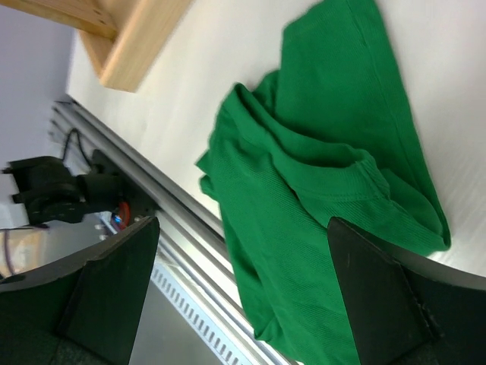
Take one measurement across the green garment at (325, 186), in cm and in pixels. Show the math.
Actual size ≈ 20.7 cm
Edge pixels: (222, 221), (422, 155)
Size in pixels = sqrt((422 - 222)^2 + (221 - 155)^2) = 211 px
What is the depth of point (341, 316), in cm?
24.0
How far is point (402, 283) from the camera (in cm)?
8.0
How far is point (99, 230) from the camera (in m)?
0.560
